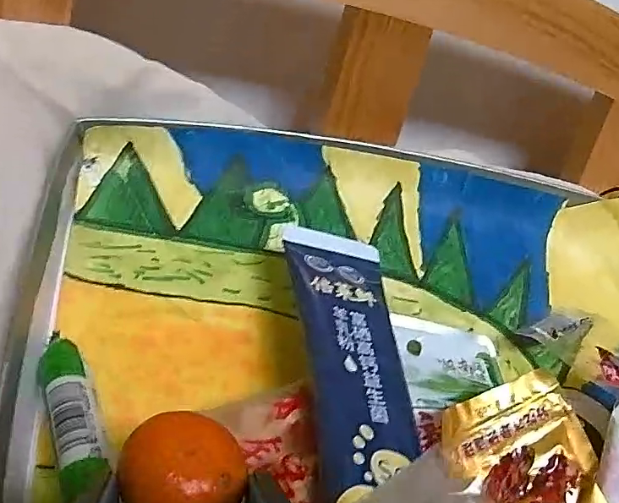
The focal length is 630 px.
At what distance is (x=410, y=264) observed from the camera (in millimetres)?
307

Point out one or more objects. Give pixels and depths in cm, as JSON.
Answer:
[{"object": "shallow grey metal tray", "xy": [33, 290], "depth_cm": 21.1}, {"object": "round orange tangerine", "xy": [183, 472], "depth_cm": 13.2}, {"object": "barcode", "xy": [71, 417], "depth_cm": 17.9}]

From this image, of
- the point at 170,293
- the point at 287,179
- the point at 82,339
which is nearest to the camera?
the point at 82,339

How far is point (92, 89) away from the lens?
0.909 ft

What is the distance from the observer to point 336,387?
0.199m

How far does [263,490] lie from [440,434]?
0.354 feet

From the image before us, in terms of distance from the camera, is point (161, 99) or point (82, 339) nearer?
point (82, 339)

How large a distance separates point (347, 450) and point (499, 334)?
139 millimetres

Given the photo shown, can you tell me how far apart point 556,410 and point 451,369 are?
0.166ft

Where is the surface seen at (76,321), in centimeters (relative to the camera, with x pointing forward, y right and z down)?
(22.9, -8.9, 2.6)

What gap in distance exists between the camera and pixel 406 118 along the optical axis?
1.219 feet

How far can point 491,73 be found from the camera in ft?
1.193

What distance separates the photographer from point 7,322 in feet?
0.677

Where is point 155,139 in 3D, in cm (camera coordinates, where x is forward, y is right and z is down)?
(28.7, -7.1, -5.4)

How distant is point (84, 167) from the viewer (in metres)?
0.279

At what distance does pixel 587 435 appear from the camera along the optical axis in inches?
8.53

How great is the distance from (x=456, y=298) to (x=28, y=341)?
0.199 m

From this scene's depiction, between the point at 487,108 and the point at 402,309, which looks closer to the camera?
the point at 402,309
